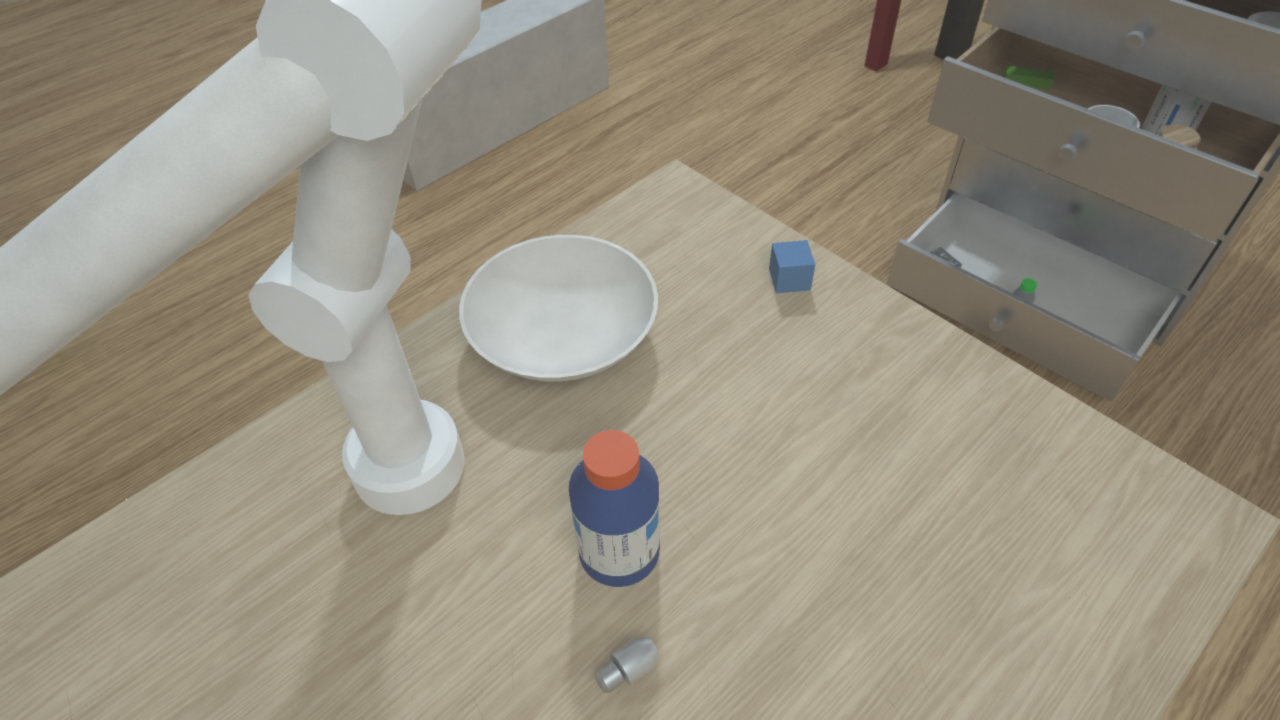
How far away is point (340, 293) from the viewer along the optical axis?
0.415 metres

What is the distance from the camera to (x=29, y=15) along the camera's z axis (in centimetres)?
281.1

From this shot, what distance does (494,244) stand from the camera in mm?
2031

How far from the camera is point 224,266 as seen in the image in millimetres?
2003

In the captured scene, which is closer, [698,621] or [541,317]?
[698,621]

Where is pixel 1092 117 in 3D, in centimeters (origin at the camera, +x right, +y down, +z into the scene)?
(71.5, -38.3, 135.3)

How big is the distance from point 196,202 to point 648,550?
0.993ft

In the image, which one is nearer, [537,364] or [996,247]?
[537,364]

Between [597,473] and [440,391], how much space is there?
0.217 m

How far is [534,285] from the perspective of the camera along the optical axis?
67.7 centimetres

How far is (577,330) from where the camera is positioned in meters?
0.653

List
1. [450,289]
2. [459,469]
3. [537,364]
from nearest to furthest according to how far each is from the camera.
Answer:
[459,469] → [537,364] → [450,289]

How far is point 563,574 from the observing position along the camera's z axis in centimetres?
52.7

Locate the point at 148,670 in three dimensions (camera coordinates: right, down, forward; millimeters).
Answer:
(-283, 179, 494)

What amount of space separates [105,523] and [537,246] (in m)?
0.351

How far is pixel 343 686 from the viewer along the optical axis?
485 millimetres

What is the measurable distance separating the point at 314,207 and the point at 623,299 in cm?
31.9
